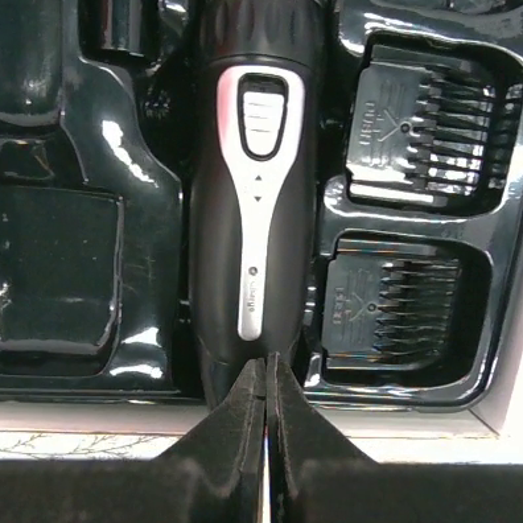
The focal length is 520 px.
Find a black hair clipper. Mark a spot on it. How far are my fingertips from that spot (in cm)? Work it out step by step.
Where the fingertips would meet: pixel (267, 371), depth: about 14.9 cm
Black hair clipper: pixel (252, 202), depth: about 14.6 cm
Forward = object depth - fingertip depth = 14.6 - 14.9 = -0.3 cm
Right of the fingertips: about -0.4 cm
Down from the fingertips: about -4.8 cm
Distance = sqrt(forward^2 + right^2 + down^2) = sqrt((-0.3)^2 + (-0.4)^2 + (-4.8)^2) = 4.8 cm
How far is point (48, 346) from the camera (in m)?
0.170
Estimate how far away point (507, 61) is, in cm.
15.7
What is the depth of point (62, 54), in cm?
14.4
